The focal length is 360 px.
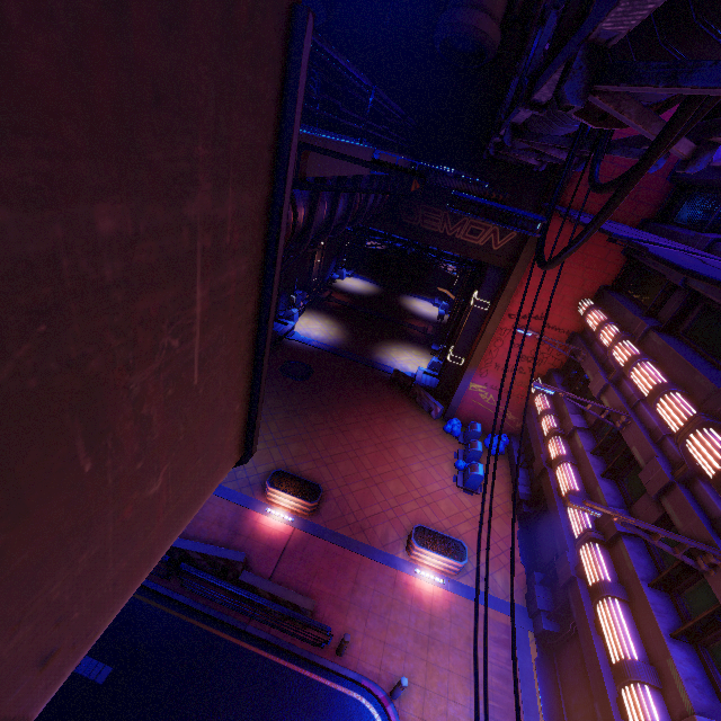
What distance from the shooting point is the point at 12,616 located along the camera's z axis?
1.14 m

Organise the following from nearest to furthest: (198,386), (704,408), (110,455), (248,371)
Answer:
(110,455) → (198,386) → (248,371) → (704,408)

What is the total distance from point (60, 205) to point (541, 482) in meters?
18.4

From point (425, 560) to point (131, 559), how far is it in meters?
14.4

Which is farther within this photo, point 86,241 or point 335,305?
point 335,305

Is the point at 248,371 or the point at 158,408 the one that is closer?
the point at 158,408

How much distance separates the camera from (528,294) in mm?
17672

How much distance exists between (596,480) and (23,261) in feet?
49.9

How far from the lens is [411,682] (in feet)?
35.4

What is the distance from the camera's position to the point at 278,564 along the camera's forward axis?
1268cm

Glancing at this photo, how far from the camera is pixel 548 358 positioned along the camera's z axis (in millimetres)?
18875

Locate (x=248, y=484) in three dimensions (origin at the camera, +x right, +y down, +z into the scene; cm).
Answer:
(-468, 520, 1505)

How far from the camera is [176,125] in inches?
43.3

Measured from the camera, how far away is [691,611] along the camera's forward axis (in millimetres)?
8516

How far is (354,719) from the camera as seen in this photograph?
9.94 m

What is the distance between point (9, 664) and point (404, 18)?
73.1ft

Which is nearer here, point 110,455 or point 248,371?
point 110,455

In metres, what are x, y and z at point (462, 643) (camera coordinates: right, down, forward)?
(3.39, 9.43, 11.99)

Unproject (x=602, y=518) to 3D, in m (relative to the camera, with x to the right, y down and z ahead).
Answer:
(7.55, 4.94, 11.26)

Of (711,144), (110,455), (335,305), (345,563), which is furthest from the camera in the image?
(335,305)

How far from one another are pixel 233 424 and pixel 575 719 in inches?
582

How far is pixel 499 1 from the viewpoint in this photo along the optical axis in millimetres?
13453

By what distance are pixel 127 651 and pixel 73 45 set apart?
13951mm
